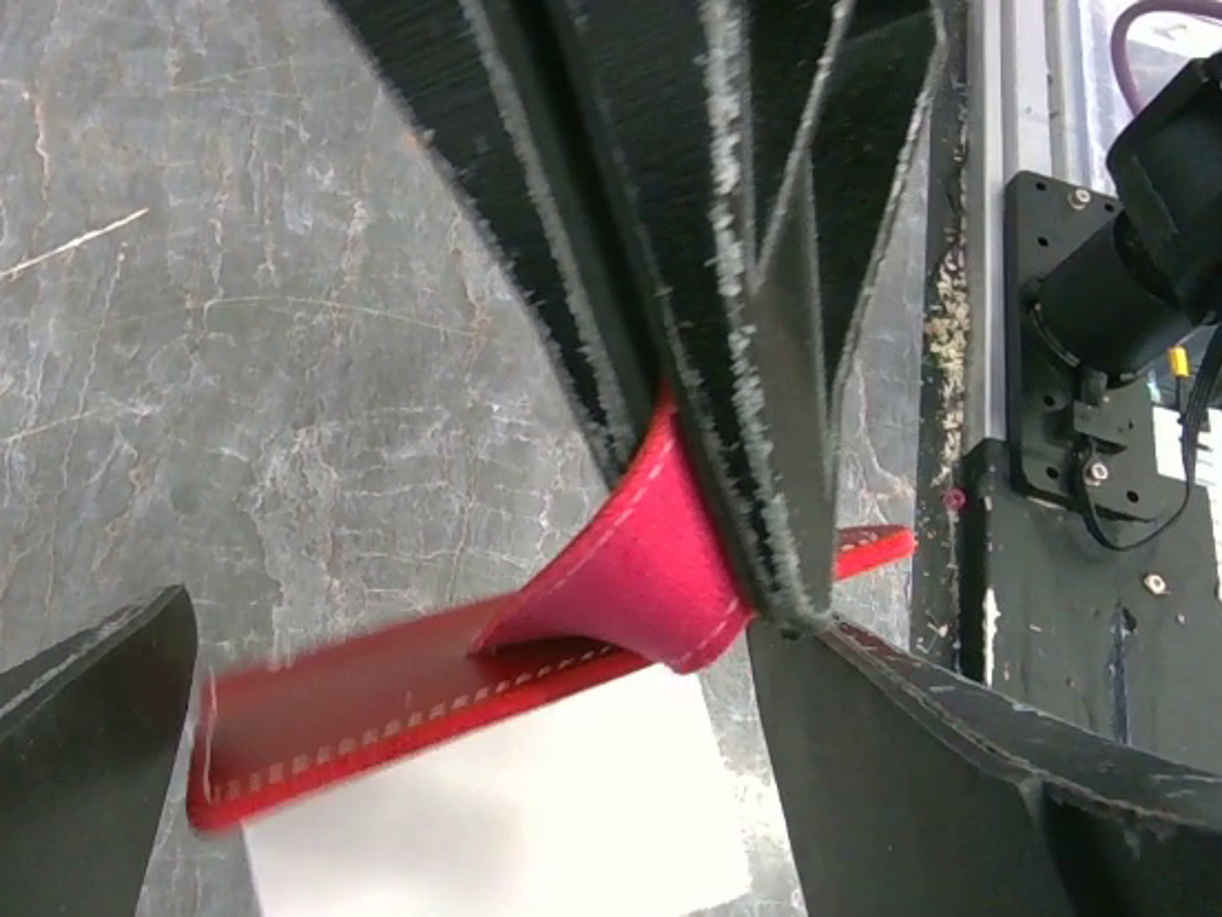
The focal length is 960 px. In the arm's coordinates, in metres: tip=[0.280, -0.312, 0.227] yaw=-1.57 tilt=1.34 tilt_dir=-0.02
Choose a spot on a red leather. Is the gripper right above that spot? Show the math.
Red leather: pixel (629, 603)
Where the gripper would land: (417, 811)
Gap right in the image ≈ 0.012 m
Gap up in the image ≈ -0.016 m (measured parallel to the ground, though from here the point appears above the landing spot)
Image right, in the arm's axes = (cos(yaw), sin(yaw)) = (cos(-1.57), sin(-1.57)) = (0.001, -1.000)
Image up, in the arm's axes = (-sin(yaw), cos(yaw)) = (1.000, 0.001)
Move = gap right × image right + gap up × image up = 0.012 × (0.001, -1.000) + (-0.016) × (1.000, 0.001) = (-0.016, -0.012) m
Target = tip + move = (0.280, -0.312) + (-0.016, -0.012) = (0.264, -0.324) m
Length of the move = √((-0.016)² + (-0.012)²) = 0.02000 m
Lined up (within 0.02 m)? 0.02000 ≥ 0.02, so no
